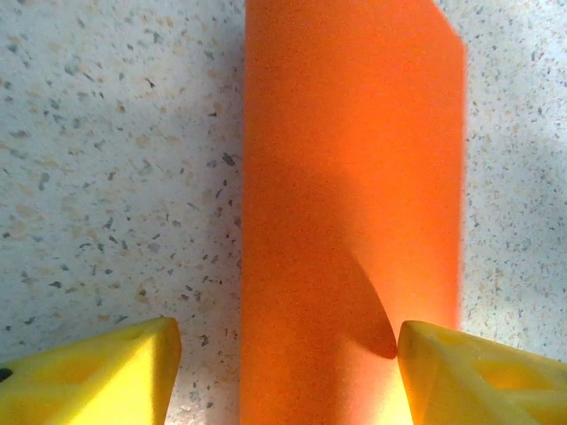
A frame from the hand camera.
[INFO] depth of the spot at (172, 104): 4.4 inches.
[INFO] farther from camera (the spot at (519, 299) vs the spot at (159, 20)): The spot at (519, 299).
[INFO] depth at the spot at (174, 266): 4.3 inches.
[INFO] the spot at (115, 112) range from camera: 4.1 inches.
